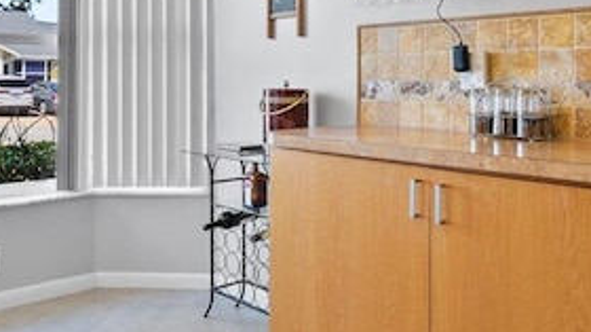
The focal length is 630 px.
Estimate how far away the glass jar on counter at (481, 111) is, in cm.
224.8
